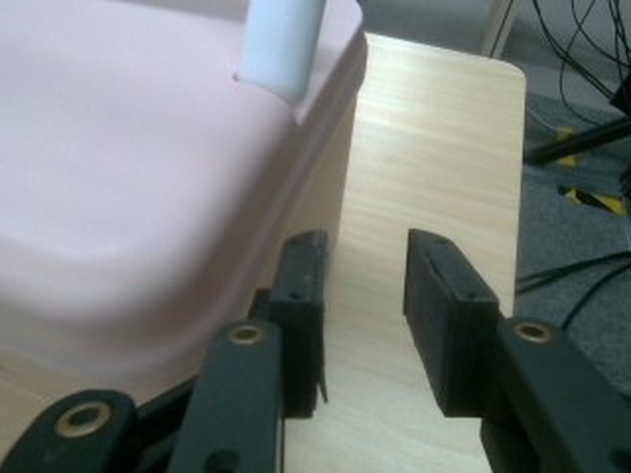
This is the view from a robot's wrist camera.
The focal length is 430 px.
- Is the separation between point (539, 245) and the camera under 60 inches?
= yep
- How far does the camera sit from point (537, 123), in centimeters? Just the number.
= 131.8
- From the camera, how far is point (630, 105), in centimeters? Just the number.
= 113.3
